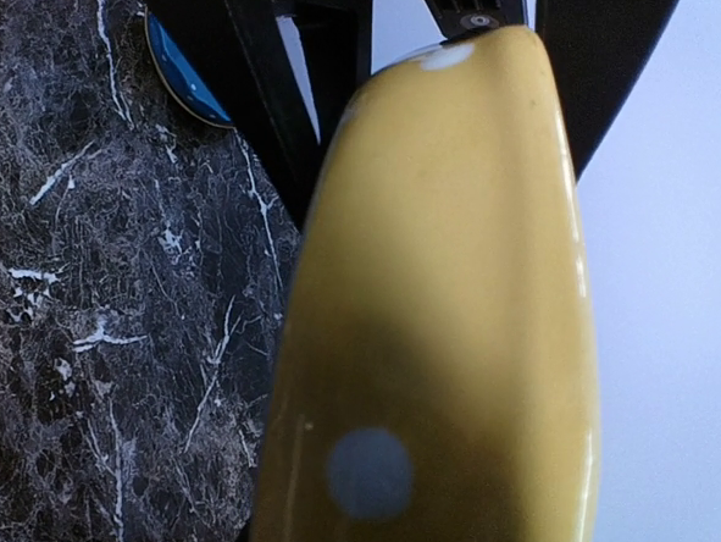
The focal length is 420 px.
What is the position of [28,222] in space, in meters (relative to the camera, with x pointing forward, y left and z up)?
(0.234, 0.239, 0.035)

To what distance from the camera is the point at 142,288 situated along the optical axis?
32.2cm

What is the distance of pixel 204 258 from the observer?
398 mm

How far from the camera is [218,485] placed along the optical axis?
1.128 ft

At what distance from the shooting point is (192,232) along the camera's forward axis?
1.274ft

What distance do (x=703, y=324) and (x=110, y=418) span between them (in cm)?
63.6

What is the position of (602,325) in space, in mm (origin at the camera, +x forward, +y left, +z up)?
(459, -301, -67)

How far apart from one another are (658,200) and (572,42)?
516 mm

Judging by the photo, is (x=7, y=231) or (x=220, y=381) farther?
(x=220, y=381)

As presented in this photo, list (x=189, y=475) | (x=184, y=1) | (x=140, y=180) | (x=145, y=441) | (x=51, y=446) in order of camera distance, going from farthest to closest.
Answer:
(x=140, y=180) → (x=189, y=475) → (x=145, y=441) → (x=51, y=446) → (x=184, y=1)

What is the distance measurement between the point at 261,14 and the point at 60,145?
0.310 meters

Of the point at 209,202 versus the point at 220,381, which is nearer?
the point at 220,381

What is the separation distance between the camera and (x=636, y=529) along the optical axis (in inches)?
16.93

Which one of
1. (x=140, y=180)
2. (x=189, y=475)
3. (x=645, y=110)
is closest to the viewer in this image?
(x=189, y=475)

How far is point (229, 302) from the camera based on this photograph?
420mm

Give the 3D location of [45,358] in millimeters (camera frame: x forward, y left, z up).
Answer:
(229, 218, -62)

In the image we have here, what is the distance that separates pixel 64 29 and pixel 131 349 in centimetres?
29.6

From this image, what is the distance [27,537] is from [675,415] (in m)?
0.672

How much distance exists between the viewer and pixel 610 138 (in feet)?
1.449

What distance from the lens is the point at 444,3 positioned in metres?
0.129

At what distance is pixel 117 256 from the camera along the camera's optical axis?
0.304 metres

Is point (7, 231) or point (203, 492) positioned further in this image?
point (203, 492)

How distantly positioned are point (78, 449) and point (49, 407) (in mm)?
38
